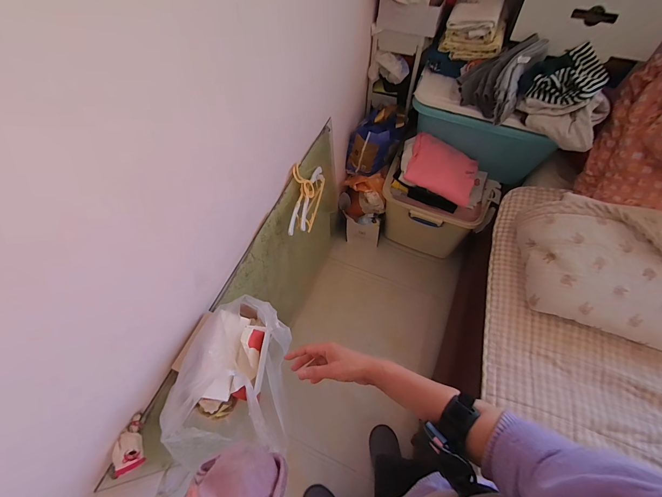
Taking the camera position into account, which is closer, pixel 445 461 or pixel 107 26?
pixel 445 461

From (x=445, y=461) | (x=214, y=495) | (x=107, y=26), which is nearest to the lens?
(x=445, y=461)

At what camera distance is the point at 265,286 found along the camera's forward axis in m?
0.96

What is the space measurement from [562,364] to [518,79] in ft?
2.79

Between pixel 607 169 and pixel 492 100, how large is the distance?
394 millimetres

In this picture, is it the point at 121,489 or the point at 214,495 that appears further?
the point at 121,489

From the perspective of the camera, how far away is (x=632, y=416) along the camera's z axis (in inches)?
30.91

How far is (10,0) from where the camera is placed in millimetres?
446

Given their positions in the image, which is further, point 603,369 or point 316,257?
point 316,257

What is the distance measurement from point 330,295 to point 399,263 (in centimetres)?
42.0

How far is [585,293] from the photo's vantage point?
82.7 centimetres

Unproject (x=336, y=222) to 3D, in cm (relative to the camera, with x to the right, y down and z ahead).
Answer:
(2.6, -13.3, 153.1)

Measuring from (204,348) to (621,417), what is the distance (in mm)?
1056

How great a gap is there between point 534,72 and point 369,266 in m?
1.04

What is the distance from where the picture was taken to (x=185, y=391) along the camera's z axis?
0.56 m

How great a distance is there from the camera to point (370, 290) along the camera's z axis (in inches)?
62.88

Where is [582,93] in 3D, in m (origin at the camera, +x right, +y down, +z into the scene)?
(0.701, -0.431, 0.839)

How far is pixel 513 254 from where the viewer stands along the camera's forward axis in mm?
1016

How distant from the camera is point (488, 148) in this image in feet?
3.79

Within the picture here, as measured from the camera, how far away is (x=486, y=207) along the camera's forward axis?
4.191 feet

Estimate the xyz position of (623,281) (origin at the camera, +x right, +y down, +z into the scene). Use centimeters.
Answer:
(77.1, 8.6, 79.1)

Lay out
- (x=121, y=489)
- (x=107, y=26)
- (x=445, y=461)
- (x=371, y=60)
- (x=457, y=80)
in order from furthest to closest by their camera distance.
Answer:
1. (x=371, y=60)
2. (x=457, y=80)
3. (x=121, y=489)
4. (x=107, y=26)
5. (x=445, y=461)

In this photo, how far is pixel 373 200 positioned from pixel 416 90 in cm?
45.6
